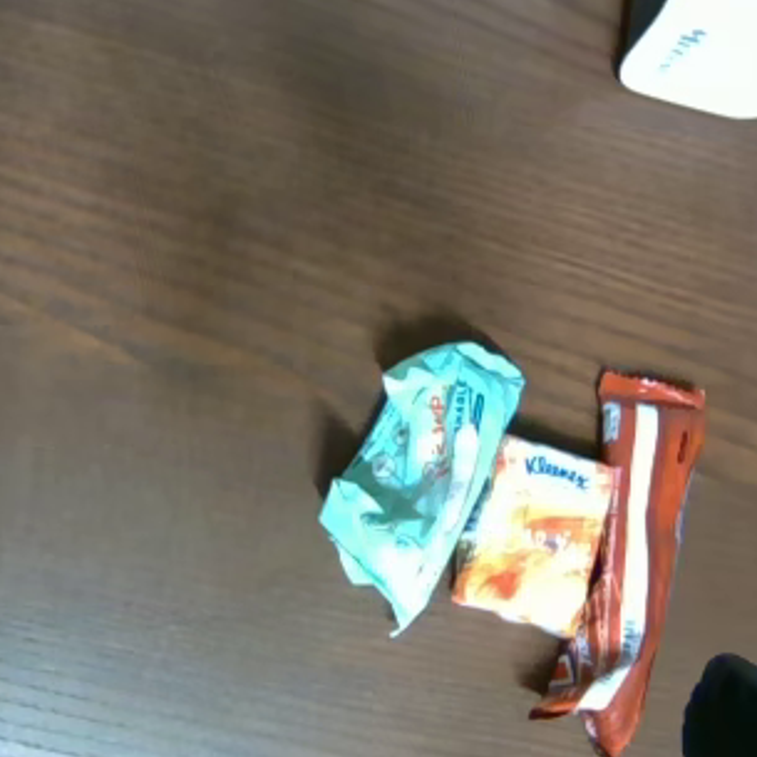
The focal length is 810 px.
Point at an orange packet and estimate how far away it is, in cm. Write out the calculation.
Location: (653, 413)
Opposite edges: (586, 730), (658, 380)
Span in the image = √((658 - 586)² + (730 - 380)²) = 357 px
Real span ≈ 15.7 cm
Distance = focal length · real span / span in the image = 810 · 15.7 / 357 = 35.6 cm
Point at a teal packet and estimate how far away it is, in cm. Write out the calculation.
Location: (405, 492)
Opposite edges: (362, 584), (475, 343)
Span in the image = √((475 - 362)² + (584 - 343)²) = 266 px
Real span ≈ 10.8 cm
Distance = focal length · real span / span in the image = 810 · 10.8 / 266 = 32.9 cm
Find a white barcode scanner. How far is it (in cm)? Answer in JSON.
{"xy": [735, 31], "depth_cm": 34.4}
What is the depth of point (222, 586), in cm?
33.6
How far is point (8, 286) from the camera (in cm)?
33.5
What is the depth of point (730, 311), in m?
0.393
